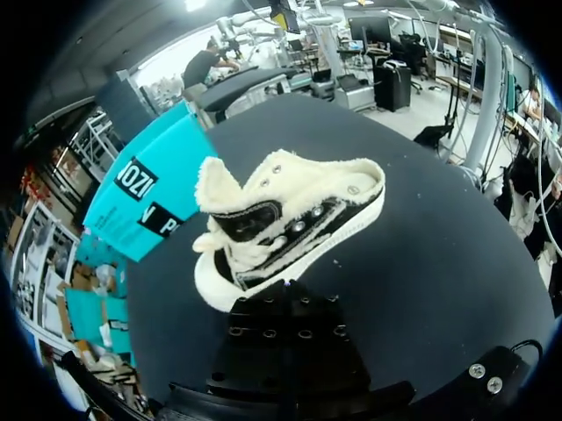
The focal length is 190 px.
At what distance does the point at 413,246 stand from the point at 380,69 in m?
2.186

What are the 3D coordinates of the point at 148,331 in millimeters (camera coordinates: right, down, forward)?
(-235, 198, 203)

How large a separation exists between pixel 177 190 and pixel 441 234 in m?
0.399

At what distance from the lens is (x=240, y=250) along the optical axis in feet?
0.484

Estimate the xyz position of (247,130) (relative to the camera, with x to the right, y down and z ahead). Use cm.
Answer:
(-11.0, -24.0, 47.4)

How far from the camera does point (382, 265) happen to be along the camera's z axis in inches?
7.26

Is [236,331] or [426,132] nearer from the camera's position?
[236,331]

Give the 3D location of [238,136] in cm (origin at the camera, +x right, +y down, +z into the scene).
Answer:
(-13.2, -21.8, 46.5)

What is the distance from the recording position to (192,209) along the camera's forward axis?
1.025 feet

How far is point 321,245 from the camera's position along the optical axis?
0.185m

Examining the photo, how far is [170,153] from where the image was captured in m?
0.230

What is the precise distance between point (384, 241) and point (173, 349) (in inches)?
12.91

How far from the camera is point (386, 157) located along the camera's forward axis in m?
0.274

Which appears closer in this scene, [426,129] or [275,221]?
[275,221]

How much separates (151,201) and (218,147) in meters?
0.265

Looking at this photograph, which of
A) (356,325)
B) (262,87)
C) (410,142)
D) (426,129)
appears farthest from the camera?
(262,87)

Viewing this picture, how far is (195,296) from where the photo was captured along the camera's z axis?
0.225m

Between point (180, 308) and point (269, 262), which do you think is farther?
point (180, 308)

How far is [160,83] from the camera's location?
10.120 feet

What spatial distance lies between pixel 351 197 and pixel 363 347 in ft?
0.496

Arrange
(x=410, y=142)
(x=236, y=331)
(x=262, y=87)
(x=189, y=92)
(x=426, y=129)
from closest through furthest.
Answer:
1. (x=236, y=331)
2. (x=410, y=142)
3. (x=426, y=129)
4. (x=262, y=87)
5. (x=189, y=92)

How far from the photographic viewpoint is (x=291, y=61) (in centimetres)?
260.0

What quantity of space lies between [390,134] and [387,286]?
0.297 metres
